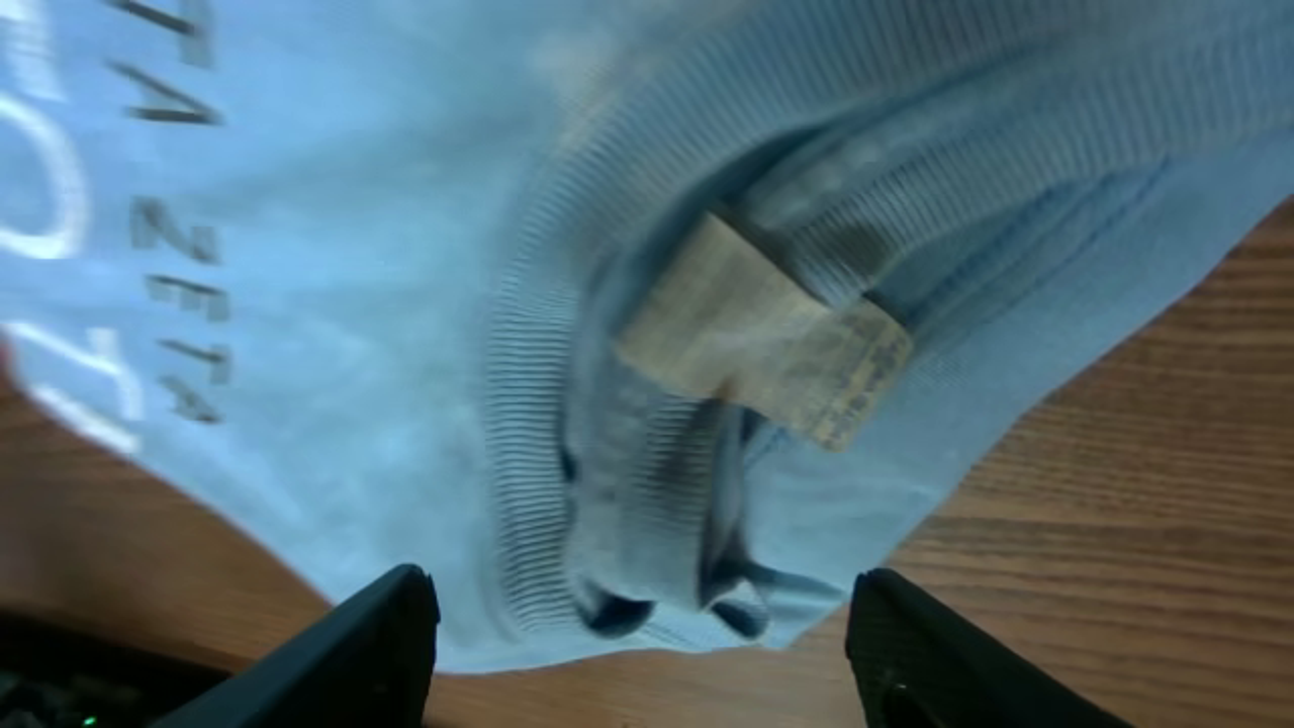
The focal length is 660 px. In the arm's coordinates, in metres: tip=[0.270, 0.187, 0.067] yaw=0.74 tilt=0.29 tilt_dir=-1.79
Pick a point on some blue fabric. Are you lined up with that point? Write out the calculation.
Blue fabric: at (419, 292)
Going straight down, the gripper lands at: (693, 423)
Error right in the picture ~ -0.061 m
Error up in the picture ~ 0.016 m
Picture right, in the arm's axes = (cos(yaw), sin(yaw)) = (cos(0.74), sin(0.74)) = (0.738, 0.674)
Picture up, in the arm's axes = (-sin(yaw), cos(yaw)) = (-0.674, 0.738)
Move = error right * picture right + error up * picture up = -0.061 * (0.738, 0.674) + 0.016 * (-0.674, 0.738) = (-0.056, -0.029) m
Target = tip + move = (0.270, 0.187) + (-0.056, -0.029) = (0.214, 0.158) m
Length of the move = sqrt((-0.056)**2 + (-0.029)**2) = 0.063 m
Lined up (within 0.02 m)? 0.063 >= 0.02, so no
